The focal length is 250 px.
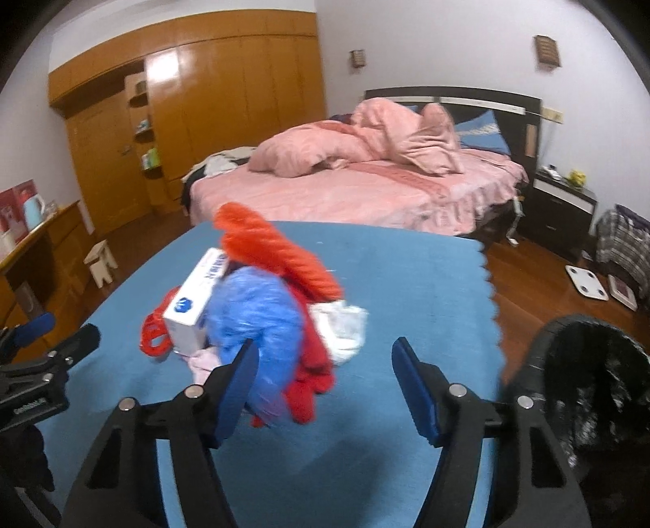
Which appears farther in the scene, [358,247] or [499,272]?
[499,272]

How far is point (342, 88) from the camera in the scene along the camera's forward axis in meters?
2.631

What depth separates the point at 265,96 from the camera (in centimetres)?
253.2

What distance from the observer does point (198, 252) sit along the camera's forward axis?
425mm

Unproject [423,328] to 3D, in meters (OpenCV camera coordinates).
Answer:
(0.100, 0.052, 0.236)

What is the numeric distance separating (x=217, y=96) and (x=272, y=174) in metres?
2.255

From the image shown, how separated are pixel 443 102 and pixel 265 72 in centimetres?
222.9

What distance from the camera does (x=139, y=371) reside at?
210 mm

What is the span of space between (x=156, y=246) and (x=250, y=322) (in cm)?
224.4

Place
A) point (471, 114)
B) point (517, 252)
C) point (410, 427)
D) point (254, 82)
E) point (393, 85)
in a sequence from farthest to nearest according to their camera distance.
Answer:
point (254, 82), point (393, 85), point (471, 114), point (517, 252), point (410, 427)

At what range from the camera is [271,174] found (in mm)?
1096

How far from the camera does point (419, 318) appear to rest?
0.814 feet

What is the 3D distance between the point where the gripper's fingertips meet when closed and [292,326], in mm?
46

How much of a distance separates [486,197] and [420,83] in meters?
1.696

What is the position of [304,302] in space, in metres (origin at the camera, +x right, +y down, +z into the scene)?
(-0.019, 0.022, 0.219)

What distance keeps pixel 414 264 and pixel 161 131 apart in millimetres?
3098

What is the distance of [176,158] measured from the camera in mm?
2306

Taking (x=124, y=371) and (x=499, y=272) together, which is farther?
(x=499, y=272)

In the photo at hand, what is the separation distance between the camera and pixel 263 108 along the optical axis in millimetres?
2604

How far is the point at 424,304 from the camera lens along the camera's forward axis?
0.263 meters

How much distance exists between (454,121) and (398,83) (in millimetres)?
834

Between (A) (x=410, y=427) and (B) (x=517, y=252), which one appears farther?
(B) (x=517, y=252)

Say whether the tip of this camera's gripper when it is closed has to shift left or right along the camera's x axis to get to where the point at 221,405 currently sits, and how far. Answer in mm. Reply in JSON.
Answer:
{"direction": "left", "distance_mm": 35}

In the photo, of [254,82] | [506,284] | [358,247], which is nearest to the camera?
[358,247]

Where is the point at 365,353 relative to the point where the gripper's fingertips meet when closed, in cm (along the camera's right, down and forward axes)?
(3.6, 3.3, 9.2)

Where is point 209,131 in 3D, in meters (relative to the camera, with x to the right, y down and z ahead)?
(-1.392, -1.750, 2.377)

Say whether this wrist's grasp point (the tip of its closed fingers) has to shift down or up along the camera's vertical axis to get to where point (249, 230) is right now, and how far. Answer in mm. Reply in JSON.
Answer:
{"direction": "up", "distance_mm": 73}
